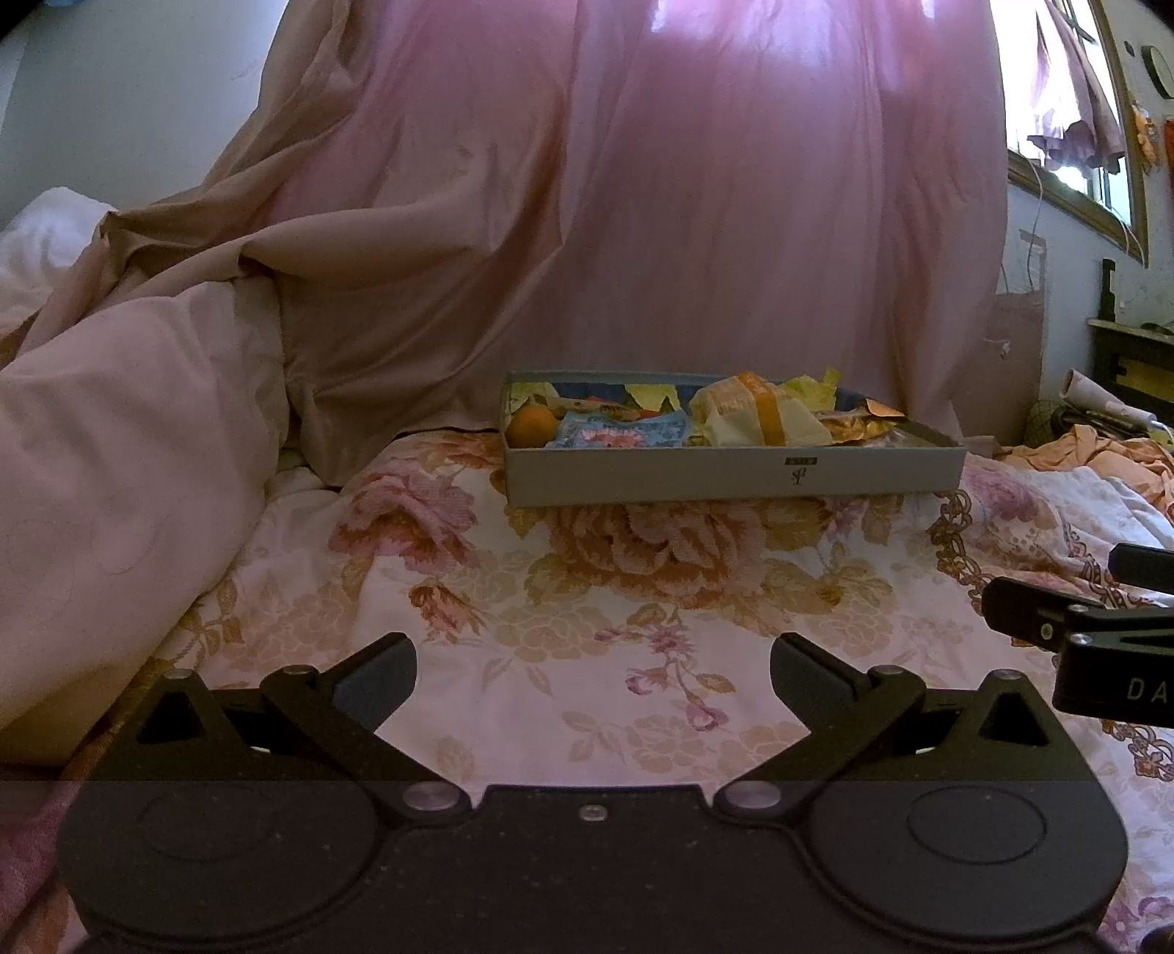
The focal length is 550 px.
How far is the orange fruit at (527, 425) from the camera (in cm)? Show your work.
Physical span ≈ 3.2 cm
Edge pixels: (508, 425), (558, 425)
Apparent span = 558 - 508 = 50 px
Distance = focal length * physical span / apparent span = 550 * 3.2 / 50 = 35.2 cm
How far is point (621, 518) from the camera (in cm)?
36.4
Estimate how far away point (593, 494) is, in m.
0.319
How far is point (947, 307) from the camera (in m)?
0.642
